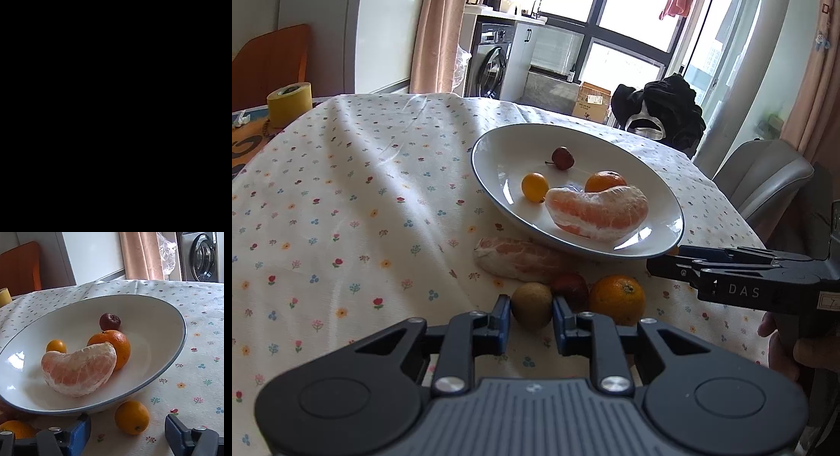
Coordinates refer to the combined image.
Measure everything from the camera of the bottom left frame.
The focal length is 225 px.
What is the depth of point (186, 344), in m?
0.244
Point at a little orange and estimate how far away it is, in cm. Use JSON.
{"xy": [132, 417], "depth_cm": 15.7}
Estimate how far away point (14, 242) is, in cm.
113.2
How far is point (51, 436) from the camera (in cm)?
8.4
